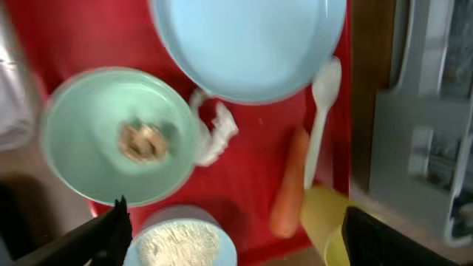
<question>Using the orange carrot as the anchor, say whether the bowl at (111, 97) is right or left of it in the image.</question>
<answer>left</answer>
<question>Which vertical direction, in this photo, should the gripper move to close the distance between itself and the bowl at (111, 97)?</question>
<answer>up</answer>
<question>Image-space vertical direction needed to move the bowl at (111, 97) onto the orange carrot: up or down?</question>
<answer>down</answer>
